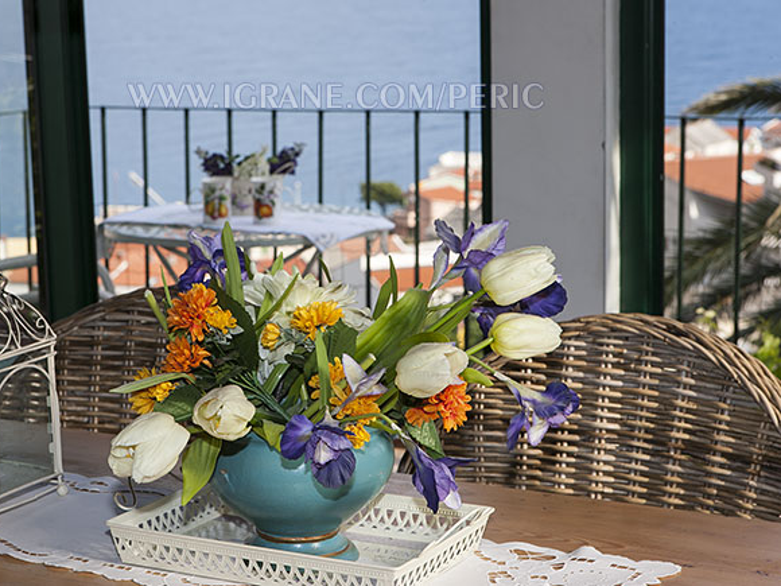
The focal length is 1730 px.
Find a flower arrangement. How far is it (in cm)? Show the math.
Location: (340, 363)
Opposite edges: (117, 391), (558, 326)
Apparent size = √((558 − 117)² + (391 − 326)²) = 446 px
True size ≈ 45.5 cm
Depth = focal length × true size / apparent size = 1730 × 45.5 / 446 = 176.5 cm
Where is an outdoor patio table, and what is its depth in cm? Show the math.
Location: (245, 228)
Opposite edges: (97, 231), (393, 225)
Apparent size = √((393 − 97)² + (231 − 225)²) = 296 px
True size ≈ 76.0 cm
Depth = focal length × true size / apparent size = 1730 × 76.0 / 296 = 444.2 cm
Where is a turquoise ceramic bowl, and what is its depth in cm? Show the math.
Location: (298, 493)
Opposite edges: (213, 488), (373, 497)
Apparent size = √((373 − 213)² + (497 − 488)²) = 160 px
True size ≈ 16.7 cm
Depth = focal length × true size / apparent size = 1730 × 16.7 / 160 = 180.6 cm
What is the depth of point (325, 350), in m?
1.724
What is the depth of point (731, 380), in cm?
218.8
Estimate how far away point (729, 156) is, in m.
3.962
